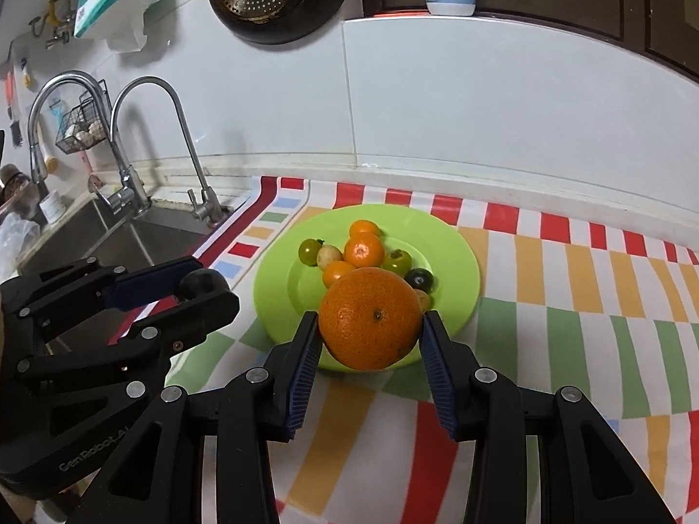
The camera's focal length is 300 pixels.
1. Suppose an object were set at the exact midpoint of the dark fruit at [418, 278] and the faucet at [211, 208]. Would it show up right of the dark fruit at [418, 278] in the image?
no
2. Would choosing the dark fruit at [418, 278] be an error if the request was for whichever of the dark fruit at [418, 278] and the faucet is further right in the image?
no
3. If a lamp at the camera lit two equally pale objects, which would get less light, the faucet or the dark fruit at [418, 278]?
the faucet
